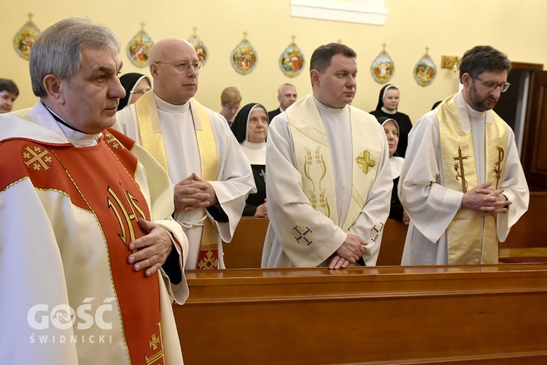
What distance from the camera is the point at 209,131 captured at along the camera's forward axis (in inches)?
137

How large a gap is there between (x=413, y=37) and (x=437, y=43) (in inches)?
19.5

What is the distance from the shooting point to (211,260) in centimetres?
342

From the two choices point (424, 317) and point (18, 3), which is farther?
point (18, 3)

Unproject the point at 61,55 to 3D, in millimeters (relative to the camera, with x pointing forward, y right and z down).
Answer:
(1689, -658, -393)

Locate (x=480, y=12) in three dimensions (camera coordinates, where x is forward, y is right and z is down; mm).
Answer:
(10578, 4023, -3313)

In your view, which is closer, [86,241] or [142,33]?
[86,241]

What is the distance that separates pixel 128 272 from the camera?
5.94 feet

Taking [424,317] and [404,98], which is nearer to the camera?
[424,317]

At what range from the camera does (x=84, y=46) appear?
66.9 inches

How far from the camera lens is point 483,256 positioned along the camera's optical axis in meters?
3.94

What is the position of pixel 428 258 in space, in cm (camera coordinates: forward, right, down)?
(401, 114, 56)

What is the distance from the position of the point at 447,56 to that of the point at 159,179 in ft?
31.0

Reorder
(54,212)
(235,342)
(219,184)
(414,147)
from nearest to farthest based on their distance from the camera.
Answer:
(54,212), (235,342), (219,184), (414,147)

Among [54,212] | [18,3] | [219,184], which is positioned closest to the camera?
[54,212]

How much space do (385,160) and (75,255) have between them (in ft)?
8.10

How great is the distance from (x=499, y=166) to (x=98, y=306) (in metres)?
3.24

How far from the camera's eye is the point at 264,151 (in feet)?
18.6

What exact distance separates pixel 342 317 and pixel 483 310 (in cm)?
82

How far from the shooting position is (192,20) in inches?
353

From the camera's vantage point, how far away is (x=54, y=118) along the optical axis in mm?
1770

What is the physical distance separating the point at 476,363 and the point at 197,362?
152 centimetres

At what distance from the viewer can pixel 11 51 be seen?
809cm
